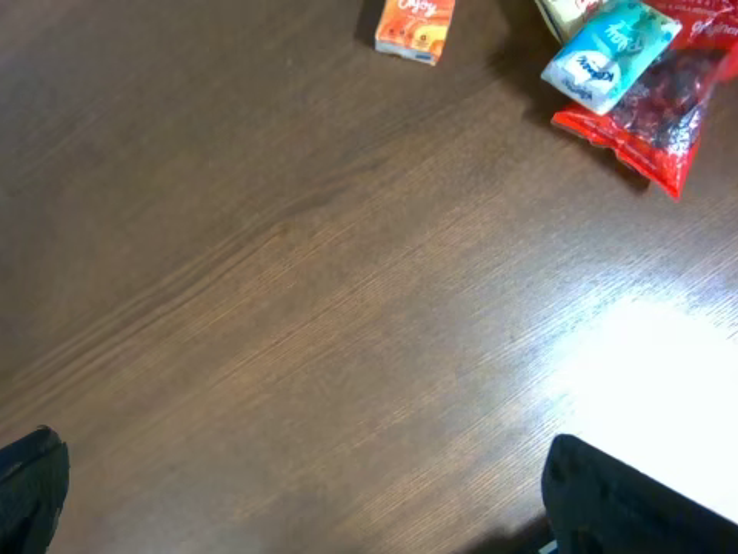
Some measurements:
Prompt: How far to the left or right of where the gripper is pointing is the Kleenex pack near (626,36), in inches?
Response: 8.9 inches right

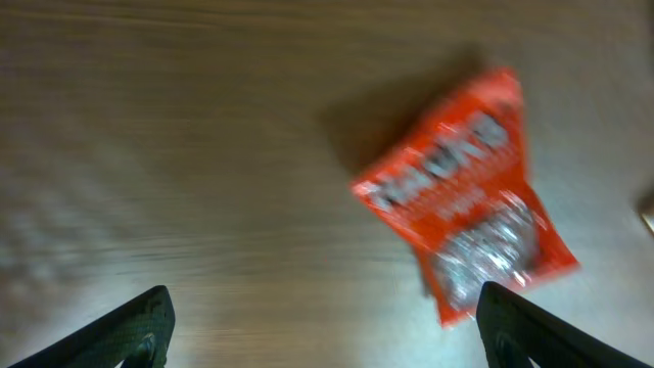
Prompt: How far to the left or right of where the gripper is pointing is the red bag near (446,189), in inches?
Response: 2.9 inches right

